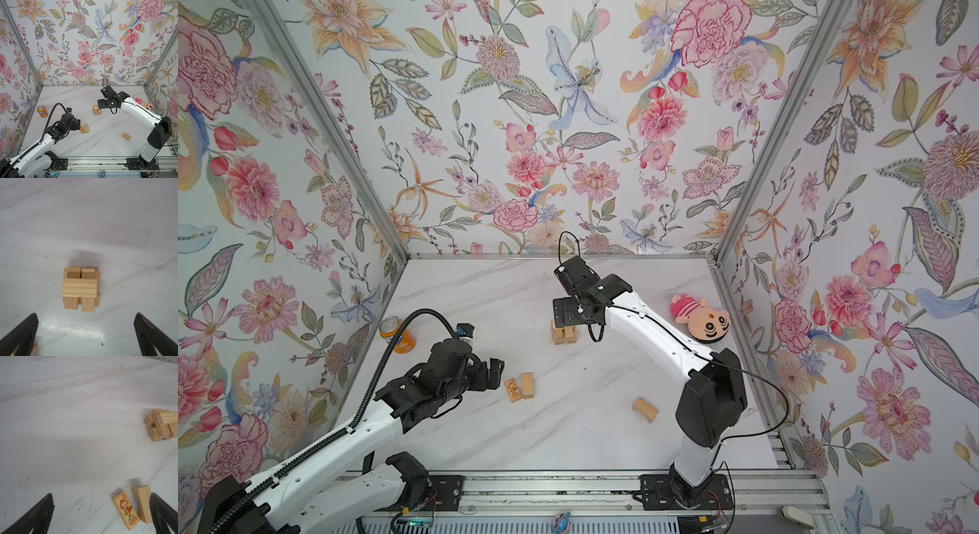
How far ahead, along the approach direction, is the printed brick at (126, 511) from the gripper fingers? A rough figure will do. Use a full sentence. -> For the fingertips to be even with the printed brick at (126, 511), the arm must advance 6 centimeters.
Along the direction of approach, how far does the flared brick at (143, 502) lie ahead of the tips? A rough figure will do. Use a full sentence. -> The fingertips would draw level with the flared brick at (143, 502) after a forward move of 7 centimeters.
Left or right: where is the flared brick at (143, 502) relative to the jaws? Use a full sentence. -> In this image, the flared brick at (143, 502) sits on the gripper's right.
Sideways and up-down adjustment to point the claw at the printed brick at (126, 511)? A rough figure will do. Use a full sentence. -> In its own frame, the gripper should go toward the printed brick at (126, 511) by 5 centimeters to the right and 12 centimeters down.
Robot, how far up or down in your own frame do you need to shift to line up with the flared brick at (143, 502)? A rough figure will do. Use a full sentence. -> On the wrist cam picture, the flared brick at (143, 502) is away from where the fingers aim, vertically, by 10 centimeters down.
